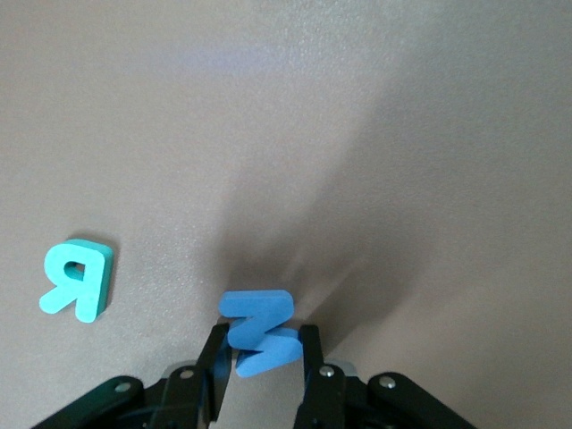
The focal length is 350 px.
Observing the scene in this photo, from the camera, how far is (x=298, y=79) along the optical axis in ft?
0.44

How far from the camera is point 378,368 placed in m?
0.16

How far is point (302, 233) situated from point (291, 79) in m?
0.06

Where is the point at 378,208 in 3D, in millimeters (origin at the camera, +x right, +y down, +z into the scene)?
(37, -3, 143)

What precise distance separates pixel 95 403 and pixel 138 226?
0.07 meters

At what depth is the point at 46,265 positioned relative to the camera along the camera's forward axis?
0.477ft

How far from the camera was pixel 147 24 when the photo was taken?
0.13 meters

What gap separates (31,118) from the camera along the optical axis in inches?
5.57

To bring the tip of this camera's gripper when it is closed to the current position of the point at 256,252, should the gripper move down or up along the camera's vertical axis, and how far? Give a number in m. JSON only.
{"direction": "up", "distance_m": 0.044}

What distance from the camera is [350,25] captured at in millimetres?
130

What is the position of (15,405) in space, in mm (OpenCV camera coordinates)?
(-133, 93, 168)

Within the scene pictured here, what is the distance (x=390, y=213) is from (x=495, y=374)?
91mm

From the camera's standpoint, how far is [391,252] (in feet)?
0.48

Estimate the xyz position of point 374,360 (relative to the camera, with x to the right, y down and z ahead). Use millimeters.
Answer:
(39, 66, 156)

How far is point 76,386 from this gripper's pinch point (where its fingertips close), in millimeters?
94

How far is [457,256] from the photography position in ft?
0.48

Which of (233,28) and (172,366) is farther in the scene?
(172,366)

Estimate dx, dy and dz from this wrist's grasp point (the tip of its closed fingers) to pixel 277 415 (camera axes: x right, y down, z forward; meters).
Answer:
(0.006, 0.035, 0.000)

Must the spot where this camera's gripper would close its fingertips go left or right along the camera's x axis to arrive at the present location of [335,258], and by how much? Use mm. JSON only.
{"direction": "right", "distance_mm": 31}

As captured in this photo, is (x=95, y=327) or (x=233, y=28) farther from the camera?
(x=95, y=327)

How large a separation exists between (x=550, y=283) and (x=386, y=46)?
12.1 centimetres

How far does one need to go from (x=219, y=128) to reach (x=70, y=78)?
0.06 metres

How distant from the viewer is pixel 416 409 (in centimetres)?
9.5

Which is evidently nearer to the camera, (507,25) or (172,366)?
(507,25)

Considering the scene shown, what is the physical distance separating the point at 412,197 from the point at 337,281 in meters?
0.05
